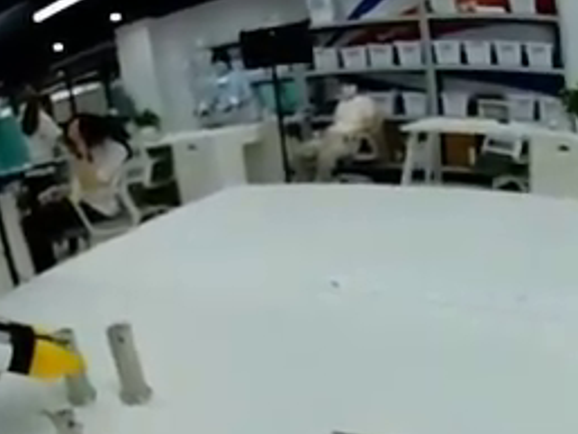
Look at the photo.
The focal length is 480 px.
Input: Which has the lower depth value, the point at (x=66, y=230) or the point at (x=502, y=131)?
Output: the point at (x=66, y=230)
Input: What is the depth value of the point at (x=320, y=160)?
Output: 4.51 m
Input: How far off is the point at (x=522, y=70) from whoever took this picture?
Output: 4.44 m
Input: Determine whether the point at (x=459, y=68) is located at a distance greater than 2 m from the camera.
Output: yes
Input: If I'm looking through this camera, how far away is the point at (x=14, y=248)?
Output: 2.01 m
Input: I'm wondering how far the point at (x=66, y=230) is from the point at (x=459, y=68).
Output: 4.20 m
Input: Find the distance between the point at (x=412, y=295) and the camera.
Output: 0.51 m
